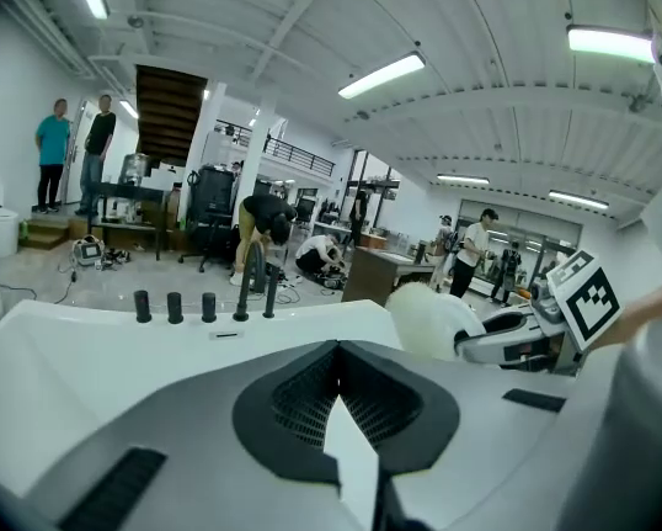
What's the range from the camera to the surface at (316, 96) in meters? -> about 2.24 m
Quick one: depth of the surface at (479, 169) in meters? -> about 2.93 m
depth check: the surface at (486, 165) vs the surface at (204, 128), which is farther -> the surface at (486, 165)
